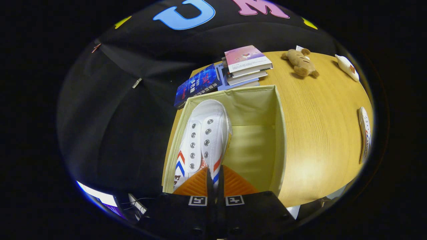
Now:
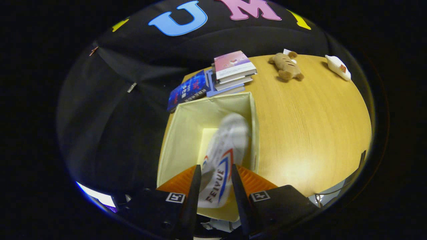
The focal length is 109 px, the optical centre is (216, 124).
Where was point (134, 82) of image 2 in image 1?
[140, 77]
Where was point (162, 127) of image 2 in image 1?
[169, 124]
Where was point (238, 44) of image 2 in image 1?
[247, 40]
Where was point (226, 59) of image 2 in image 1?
[238, 53]
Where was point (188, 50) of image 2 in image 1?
[197, 44]
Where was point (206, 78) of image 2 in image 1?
[217, 72]
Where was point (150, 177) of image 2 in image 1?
[156, 176]
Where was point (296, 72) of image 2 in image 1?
[311, 69]
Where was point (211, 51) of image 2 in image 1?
[220, 46]
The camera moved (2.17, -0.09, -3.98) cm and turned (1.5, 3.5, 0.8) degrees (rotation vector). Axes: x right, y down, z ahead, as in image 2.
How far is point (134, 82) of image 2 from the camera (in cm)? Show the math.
Same point in image 1: (140, 77)
Lens distortion: too large to triangulate
Depth by eye ~ 67.0 cm
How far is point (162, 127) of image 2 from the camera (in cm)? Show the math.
Same point in image 1: (169, 124)
Lens distortion: too large to triangulate
Depth by eye ~ 89.1 cm
